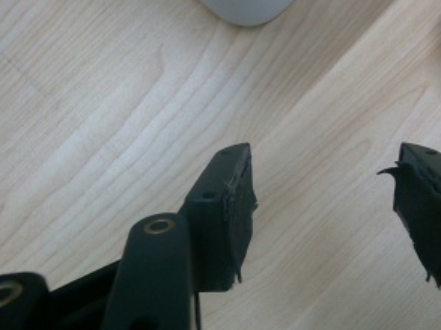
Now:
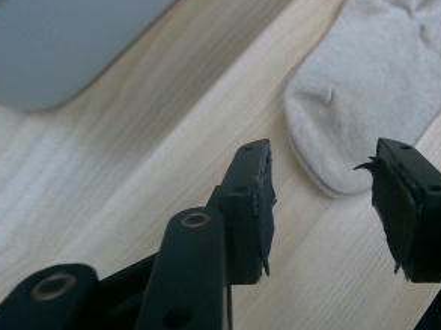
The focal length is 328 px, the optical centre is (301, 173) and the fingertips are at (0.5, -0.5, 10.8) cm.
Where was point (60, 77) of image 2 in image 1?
out of view
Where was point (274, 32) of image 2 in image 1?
out of view
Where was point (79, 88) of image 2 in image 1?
[282, 8]
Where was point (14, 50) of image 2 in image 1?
out of view
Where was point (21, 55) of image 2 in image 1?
out of view
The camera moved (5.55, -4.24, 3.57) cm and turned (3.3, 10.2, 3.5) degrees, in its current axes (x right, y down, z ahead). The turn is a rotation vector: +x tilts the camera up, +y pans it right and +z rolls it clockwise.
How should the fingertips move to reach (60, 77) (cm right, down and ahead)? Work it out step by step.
Same point in image 1: out of view, so can't triangulate
Depth ≈ 14.4 cm
Right of the camera = (x - centre x) · depth / focal length = (60 - 301) · 14.4 / 328 = -10.6 cm
Down from the camera = (y - centre y) · depth / focal length = (77 - 173) · 14.4 / 328 = -4.2 cm
From the fingertips = (right, down, depth) - fingertips = (-10.6, -4.2, 14.4) - (0.5, -0.5, 10.8) = (-11.1, -3.7, 3.6) cm
Between the fingers? no
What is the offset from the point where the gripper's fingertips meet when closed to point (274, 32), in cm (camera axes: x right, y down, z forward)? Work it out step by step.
Same point in image 1: out of view, so can't triangulate
Depth ≈ 18.8 cm
Right of the camera = (x - centre x) · depth / focal length = (274 - 301) · 18.8 / 328 = -1.5 cm
Down from the camera = (y - centre y) · depth / focal length = (32 - 173) · 18.8 / 328 = -8.1 cm
From the fingertips = (right, down, depth) - fingertips = (-1.5, -8.1, 18.8) - (0.5, -0.5, 10.8) = (-2.0, -7.6, 8.0) cm
Between the fingers? no
